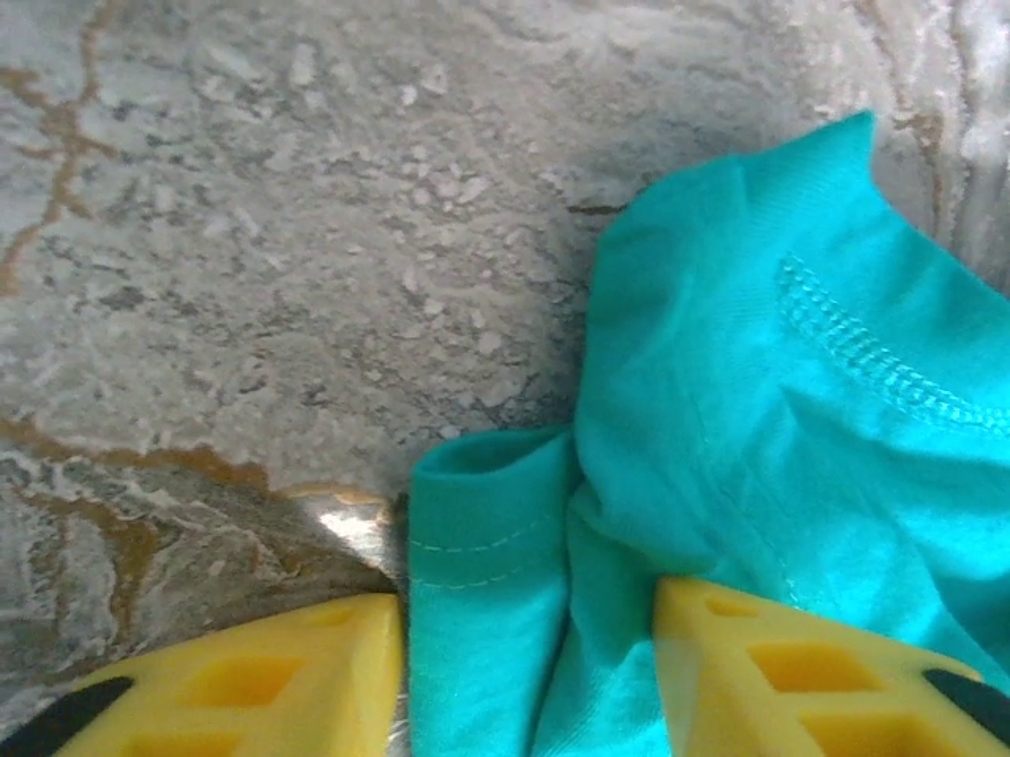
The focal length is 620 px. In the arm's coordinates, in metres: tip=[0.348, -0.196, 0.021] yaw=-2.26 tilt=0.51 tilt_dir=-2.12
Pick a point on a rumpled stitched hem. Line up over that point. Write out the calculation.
Rumpled stitched hem: at (472, 536)
Spot straight below the gripper: (521, 612)
Gap right in the image ≈ -0.009 m
Gap up in the image ≈ 0.019 m
Image right, in the arm's axes = (cos(yaw), sin(yaw)) = (cos(-2.26), sin(-2.26)) = (-0.636, -0.772)
Image up, in the arm's axes = (-sin(yaw), cos(yaw)) = (0.772, -0.636)
Move = gap right · image right + gap up · image up = -0.009 · (-0.636, -0.772) + 0.019 · (0.772, -0.636) = (0.020, -0.005) m
Target = tip + move = (0.348, -0.196) + (0.020, -0.005) = (0.368, -0.201) m
Length of the move = √(0.020² + (-0.005)²) = 0.021 m
Lined up before moving (within 0.02 m)? 0.021 ≥ 0.02, so no
